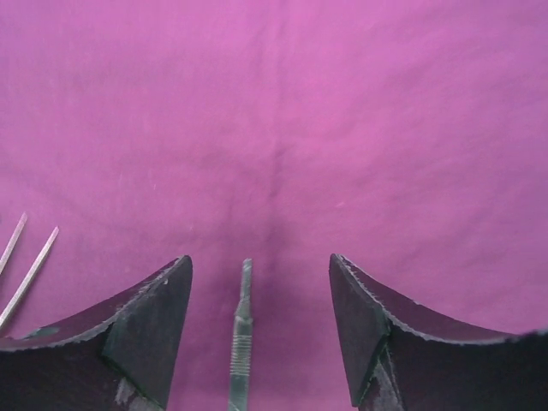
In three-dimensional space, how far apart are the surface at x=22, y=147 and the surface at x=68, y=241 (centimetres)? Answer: 5.6
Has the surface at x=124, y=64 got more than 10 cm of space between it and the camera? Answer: yes
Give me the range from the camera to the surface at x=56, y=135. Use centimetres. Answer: 17.8
